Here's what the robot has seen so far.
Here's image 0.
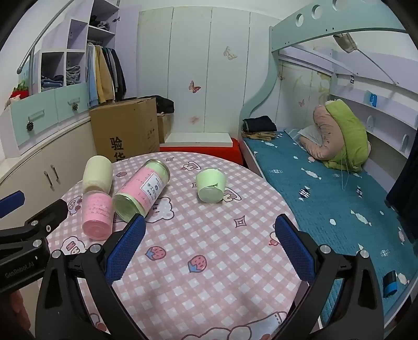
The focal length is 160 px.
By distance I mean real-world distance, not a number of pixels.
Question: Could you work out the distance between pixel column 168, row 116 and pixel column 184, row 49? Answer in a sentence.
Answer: The distance separating pixel column 168, row 116 and pixel column 184, row 49 is roughly 0.72 m.

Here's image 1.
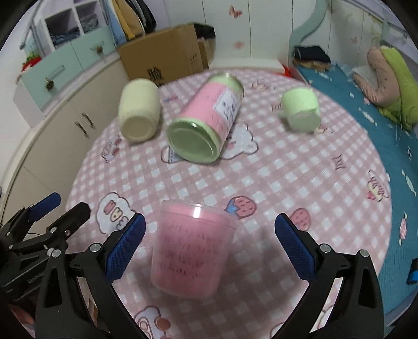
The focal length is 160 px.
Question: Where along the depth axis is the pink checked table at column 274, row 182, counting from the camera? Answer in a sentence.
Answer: The depth of the pink checked table at column 274, row 182 is 0.18 m.

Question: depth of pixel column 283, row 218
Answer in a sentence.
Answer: The distance from the camera to pixel column 283, row 218 comes out to 0.10 m.

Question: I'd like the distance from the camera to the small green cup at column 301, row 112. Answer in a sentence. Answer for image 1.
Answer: The camera depth at the small green cup at column 301, row 112 is 0.18 m.

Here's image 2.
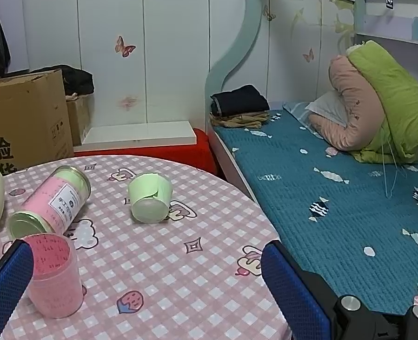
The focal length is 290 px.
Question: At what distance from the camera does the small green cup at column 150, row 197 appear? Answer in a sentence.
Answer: From the viewpoint of this photo, the small green cup at column 150, row 197 is 0.36 m away.

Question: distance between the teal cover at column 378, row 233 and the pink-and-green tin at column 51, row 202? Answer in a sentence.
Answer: The distance of the teal cover at column 378, row 233 from the pink-and-green tin at column 51, row 202 is about 0.91 m.

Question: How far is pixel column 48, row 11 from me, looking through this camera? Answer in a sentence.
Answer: The z-distance from the camera to pixel column 48, row 11 is 1.32 m.

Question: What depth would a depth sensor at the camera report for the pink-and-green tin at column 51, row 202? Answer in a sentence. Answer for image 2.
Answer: The camera depth at the pink-and-green tin at column 51, row 202 is 0.31 m.

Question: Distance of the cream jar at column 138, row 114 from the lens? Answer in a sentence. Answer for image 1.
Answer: Judging by eye, the cream jar at column 138, row 114 is 0.21 m from the camera.

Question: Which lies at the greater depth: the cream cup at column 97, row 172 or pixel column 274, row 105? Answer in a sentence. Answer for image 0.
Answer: Out of the cream cup at column 97, row 172 and pixel column 274, row 105, the one further from the camera is pixel column 274, row 105.

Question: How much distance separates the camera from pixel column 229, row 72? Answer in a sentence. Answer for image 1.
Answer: The camera depth at pixel column 229, row 72 is 0.36 m.

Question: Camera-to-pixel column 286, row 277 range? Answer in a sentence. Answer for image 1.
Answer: Judging by eye, pixel column 286, row 277 is 0.12 m from the camera.

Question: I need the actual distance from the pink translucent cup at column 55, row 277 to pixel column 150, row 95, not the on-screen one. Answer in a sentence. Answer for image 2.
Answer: The vector from the pink translucent cup at column 55, row 277 to pixel column 150, row 95 has a length of 1.61 m.

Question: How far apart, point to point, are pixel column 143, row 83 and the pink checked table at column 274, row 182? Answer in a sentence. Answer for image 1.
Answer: A string stretched from pixel column 143, row 83 to the pink checked table at column 274, row 182 would measure 0.27 m.

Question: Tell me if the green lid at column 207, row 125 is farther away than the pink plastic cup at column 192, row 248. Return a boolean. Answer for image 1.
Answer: True

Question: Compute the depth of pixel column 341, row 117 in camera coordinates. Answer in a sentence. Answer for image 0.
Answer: The distance from the camera to pixel column 341, row 117 is 0.95 m.

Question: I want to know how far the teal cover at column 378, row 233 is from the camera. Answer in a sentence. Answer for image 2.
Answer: The camera sees the teal cover at column 378, row 233 at a depth of 0.80 m.

